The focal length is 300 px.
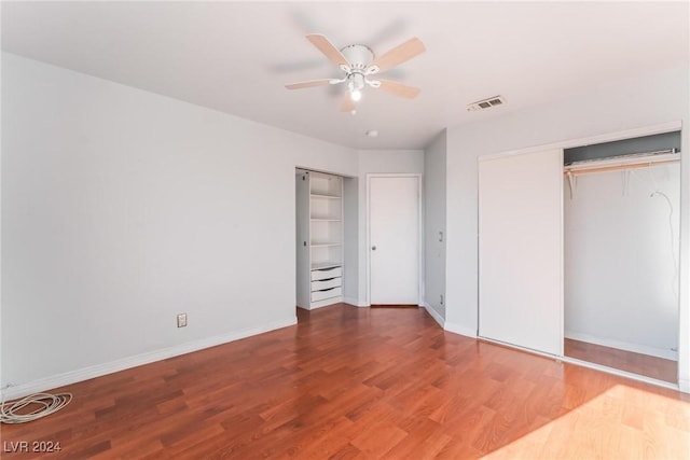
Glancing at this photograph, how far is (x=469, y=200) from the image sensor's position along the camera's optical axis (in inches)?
137

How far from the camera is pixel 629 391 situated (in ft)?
7.52

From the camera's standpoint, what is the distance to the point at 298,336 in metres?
3.48

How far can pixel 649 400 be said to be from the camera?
2176 mm

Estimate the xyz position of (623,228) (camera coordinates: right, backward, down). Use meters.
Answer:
(2.82, -3.04, -0.01)

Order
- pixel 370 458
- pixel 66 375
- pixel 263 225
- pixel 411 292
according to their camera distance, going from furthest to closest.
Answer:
pixel 411 292 → pixel 263 225 → pixel 66 375 → pixel 370 458

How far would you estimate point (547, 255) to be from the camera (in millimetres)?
2955

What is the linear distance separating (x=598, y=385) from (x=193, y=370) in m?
3.37

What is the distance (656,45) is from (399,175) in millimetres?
2978

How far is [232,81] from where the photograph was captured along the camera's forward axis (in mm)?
2521

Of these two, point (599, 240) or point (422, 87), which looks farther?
point (599, 240)

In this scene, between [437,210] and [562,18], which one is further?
[437,210]

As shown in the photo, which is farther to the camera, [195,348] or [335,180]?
[335,180]

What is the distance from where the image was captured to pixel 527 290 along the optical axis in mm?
3074

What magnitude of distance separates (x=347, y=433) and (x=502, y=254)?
240cm

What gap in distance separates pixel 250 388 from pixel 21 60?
2.94 metres

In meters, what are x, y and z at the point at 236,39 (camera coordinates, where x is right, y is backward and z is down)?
(-0.70, -1.94, -1.23)

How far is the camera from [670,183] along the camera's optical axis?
2.80m

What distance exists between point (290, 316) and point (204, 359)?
3.95 feet

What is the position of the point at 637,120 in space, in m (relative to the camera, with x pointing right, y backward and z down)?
(2.39, -2.45, -0.90)

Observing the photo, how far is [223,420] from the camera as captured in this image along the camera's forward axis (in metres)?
1.95

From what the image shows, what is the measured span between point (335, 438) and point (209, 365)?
152cm

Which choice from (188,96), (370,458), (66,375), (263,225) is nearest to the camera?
(370,458)
